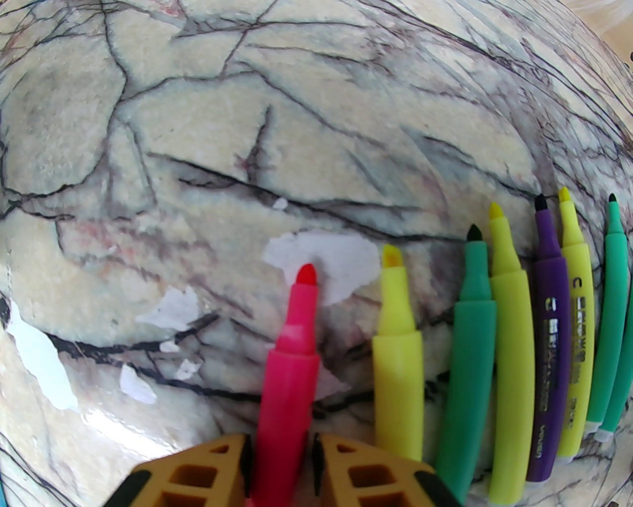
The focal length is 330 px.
Question: Could you estimate how far the spot at pixel 354,238 is from the camera? I need it in cm.
Answer: 10.5

Question: Depth check: is the spot at pixel 386,331 in front of the spot at pixel 334,461 from the camera's point of view?
Answer: No.

Question: Which is closer to the camera if you compare the spot at pixel 220,413 and the spot at pixel 82,101?
Answer: spot at pixel 220,413

Question: Which of the spot at pixel 564,261 and the spot at pixel 313,53 is at the greater distance from the camera?
Answer: spot at pixel 313,53

